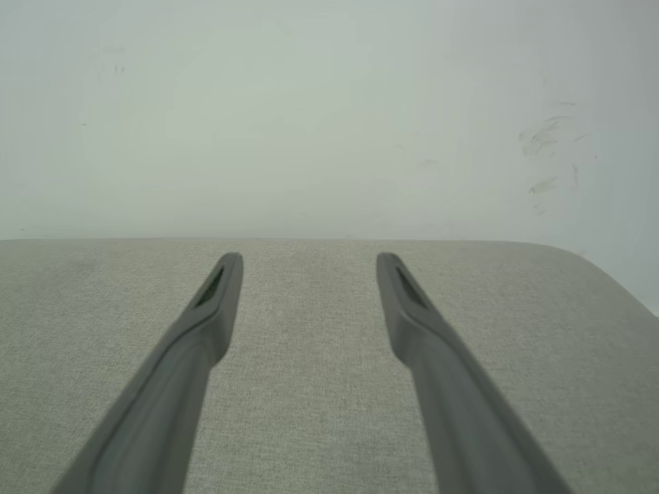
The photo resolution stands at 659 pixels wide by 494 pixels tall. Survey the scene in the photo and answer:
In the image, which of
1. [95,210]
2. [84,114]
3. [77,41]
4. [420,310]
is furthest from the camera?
[95,210]

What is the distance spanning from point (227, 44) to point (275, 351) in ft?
1.650

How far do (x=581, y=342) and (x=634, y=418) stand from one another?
78 mm

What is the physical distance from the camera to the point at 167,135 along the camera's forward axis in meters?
0.606

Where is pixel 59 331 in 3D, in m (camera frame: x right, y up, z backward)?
(-0.278, -0.087, -0.319)

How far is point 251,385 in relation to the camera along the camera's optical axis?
27.0 cm

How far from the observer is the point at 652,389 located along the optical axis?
28.3 centimetres

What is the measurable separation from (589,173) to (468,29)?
0.337 metres

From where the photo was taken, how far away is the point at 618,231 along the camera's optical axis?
0.666 meters

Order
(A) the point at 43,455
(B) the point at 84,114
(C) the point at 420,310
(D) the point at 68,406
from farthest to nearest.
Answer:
(B) the point at 84,114, (D) the point at 68,406, (A) the point at 43,455, (C) the point at 420,310

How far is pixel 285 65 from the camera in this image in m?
0.545

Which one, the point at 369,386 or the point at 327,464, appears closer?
the point at 327,464

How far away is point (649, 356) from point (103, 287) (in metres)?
0.577

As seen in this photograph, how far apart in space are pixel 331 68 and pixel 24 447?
1.955ft

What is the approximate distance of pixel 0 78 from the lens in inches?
22.05

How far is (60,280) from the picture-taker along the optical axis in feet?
1.318

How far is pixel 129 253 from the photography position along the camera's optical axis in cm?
46.8

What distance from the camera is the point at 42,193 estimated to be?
0.676m

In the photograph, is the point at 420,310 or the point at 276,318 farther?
the point at 276,318

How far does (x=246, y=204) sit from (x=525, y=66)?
533 mm

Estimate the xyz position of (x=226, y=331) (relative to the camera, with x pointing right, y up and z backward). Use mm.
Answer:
(-27, -22, -85)

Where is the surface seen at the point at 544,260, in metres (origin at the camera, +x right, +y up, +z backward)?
(0.284, -0.017, -0.461)

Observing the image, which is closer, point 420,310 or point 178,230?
point 420,310
